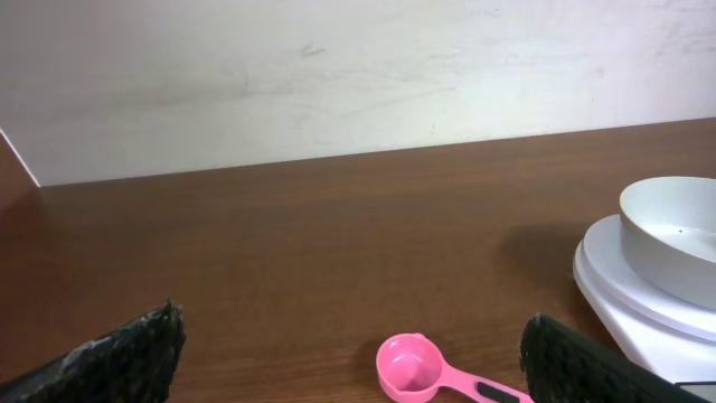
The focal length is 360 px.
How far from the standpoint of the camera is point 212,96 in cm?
57.5

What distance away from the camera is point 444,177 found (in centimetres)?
52.2

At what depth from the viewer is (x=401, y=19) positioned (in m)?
0.527

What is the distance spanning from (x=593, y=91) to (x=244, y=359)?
2.095ft

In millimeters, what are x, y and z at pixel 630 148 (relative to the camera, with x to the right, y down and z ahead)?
(412, -81, 545)

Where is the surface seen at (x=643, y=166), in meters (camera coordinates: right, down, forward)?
(0.392, -0.049, 0.494)

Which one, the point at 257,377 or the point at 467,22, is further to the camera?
the point at 467,22

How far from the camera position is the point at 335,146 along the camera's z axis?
2.047ft

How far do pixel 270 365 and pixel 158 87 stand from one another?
0.483 meters

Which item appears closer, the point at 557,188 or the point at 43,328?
the point at 43,328

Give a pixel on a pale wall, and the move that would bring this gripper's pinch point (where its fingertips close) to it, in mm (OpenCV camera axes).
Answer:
[336,78], offset (-34, -226, 473)

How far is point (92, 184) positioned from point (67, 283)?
29.6 centimetres

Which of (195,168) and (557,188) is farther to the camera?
(195,168)

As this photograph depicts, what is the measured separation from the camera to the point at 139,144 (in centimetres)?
61.0

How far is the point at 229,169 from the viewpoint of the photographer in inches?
24.60

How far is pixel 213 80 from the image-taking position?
22.14 inches

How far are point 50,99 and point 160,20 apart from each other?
227 millimetres

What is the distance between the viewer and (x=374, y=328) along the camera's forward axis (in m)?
0.304

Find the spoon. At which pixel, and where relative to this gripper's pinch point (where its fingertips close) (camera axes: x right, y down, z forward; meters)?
(420,367), offset (0.045, 0.085, 0.163)
